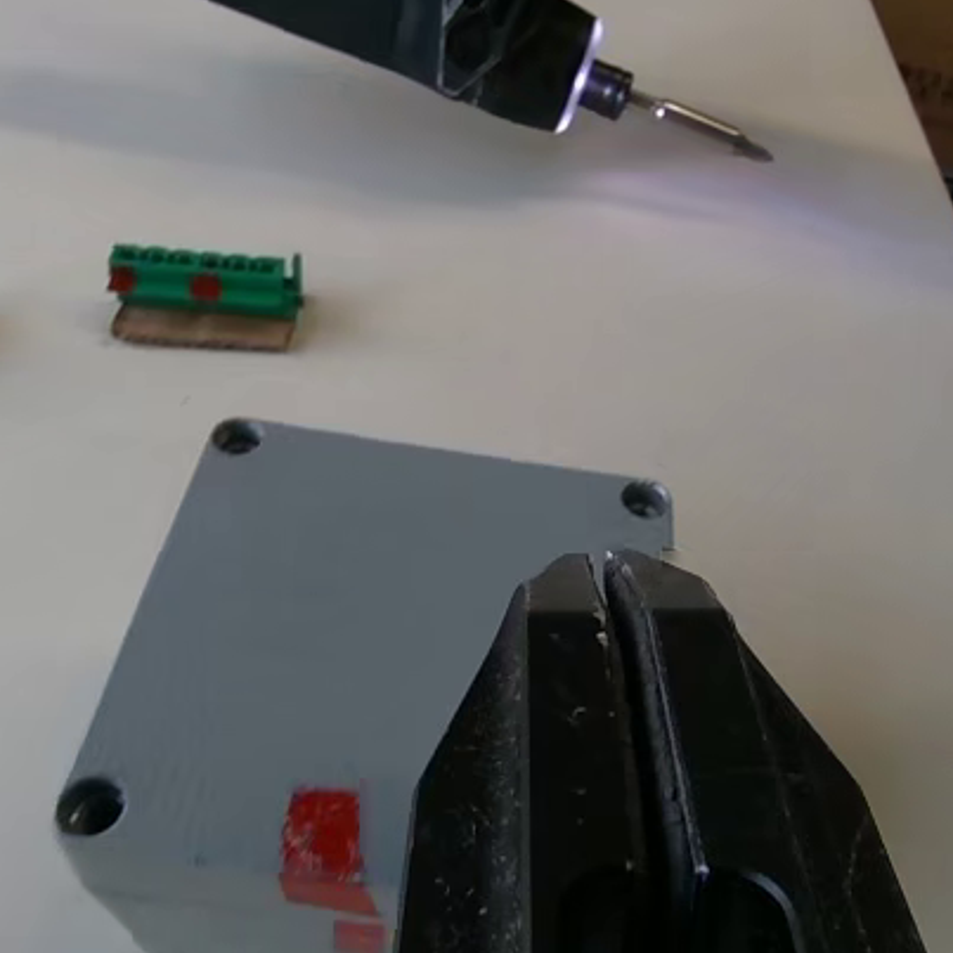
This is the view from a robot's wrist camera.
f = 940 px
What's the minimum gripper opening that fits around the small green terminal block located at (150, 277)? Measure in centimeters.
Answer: 1.5 cm
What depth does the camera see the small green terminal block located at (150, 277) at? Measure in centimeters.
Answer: 23.5 cm
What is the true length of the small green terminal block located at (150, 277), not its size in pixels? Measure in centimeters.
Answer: 4.8 cm
